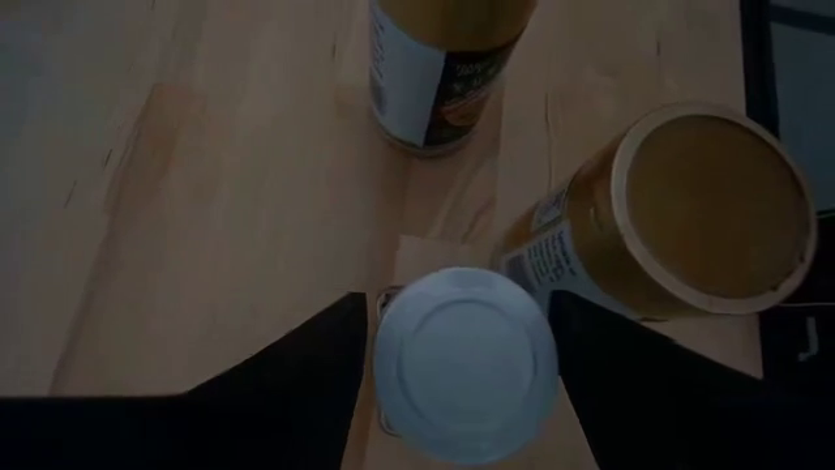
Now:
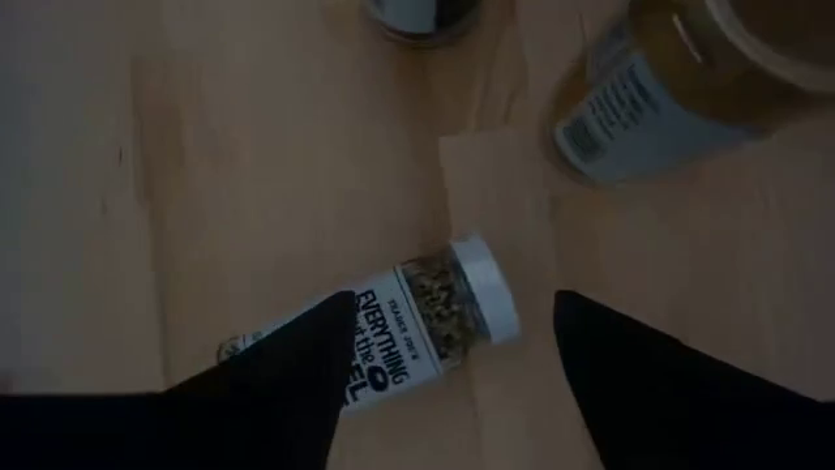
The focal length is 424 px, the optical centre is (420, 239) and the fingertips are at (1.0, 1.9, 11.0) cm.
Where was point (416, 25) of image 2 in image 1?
[409, 136]
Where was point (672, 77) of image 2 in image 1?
[585, 254]
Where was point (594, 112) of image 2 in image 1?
[530, 257]
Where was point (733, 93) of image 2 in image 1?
[624, 282]
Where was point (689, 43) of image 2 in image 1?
[598, 233]
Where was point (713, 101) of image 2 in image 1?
[610, 283]
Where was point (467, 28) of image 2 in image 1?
[453, 150]
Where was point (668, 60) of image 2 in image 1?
[584, 239]
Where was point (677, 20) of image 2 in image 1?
[592, 212]
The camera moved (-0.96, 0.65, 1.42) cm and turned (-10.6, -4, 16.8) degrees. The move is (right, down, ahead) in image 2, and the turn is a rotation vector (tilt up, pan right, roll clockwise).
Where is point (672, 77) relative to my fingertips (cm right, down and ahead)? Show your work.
Same point in image 1: (585, 254)
Lens distortion: small
With the camera's turn undone = (585, 254) rotated by (10.6, 4, -16.8) degrees = (609, 120)
Shift in x = 609 - 672 = -63 px
Pixels from centre = 609 - 420 = 189 px
Depth = (focal length * move right - pixels from centre * move ahead) / shift = (424 * (-0.96) - 189 * 1.42) / (-63) = (-407.04 - 268.38) / (-63) = -675.42 / (-63) = 10.7 cm
Right of the camera = (x - centre x) * depth / focal length = (672 - 420) * 10.7 / 424 = 6.4 cm
Down from the camera = (y - centre y) * depth / focal length = (77 - 239) * 10.7 / 424 = -4.1 cm
Offset = (right, down, depth) - fingertips = (6.4, -4.1, 10.7) - (1.0, 1.9, 11.0) = (5.4, -6.0, -0.3) cm
Is that point where the fingertips would close? no
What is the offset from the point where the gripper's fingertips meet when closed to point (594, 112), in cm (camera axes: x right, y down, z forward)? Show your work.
Same point in image 1: (530, 257)
Lens distortion: small
With the camera's turn undone = (530, 257) rotated by (10.6, 4, -16.8) degrees = (553, 140)
Shift in x = 553 - 594 = -41 px
Pixels from centre = 553 - 420 = 133 px
Depth = (focal length * move right - pixels from centre * move ahead) / shift = (424 * (-0.96) - 133 * 1.42) / (-41) = (-407.04 - 188.86) / (-41) = -595.9 / (-41) = 14.5 cm
Right of the camera = (x - centre x) * depth / focal length = (594 - 420) * 14.5 / 424 = 6.0 cm
Down from the camera = (y - centre y) * depth / focal length = (112 - 239) * 14.5 / 424 = -4.3 cm
Offset = (right, down, depth) - fingertips = (6.0, -4.3, 14.5) - (1.0, 1.9, 11.0) = (5.0, -6.2, 3.5) cm
Is that point where the fingertips would close? no
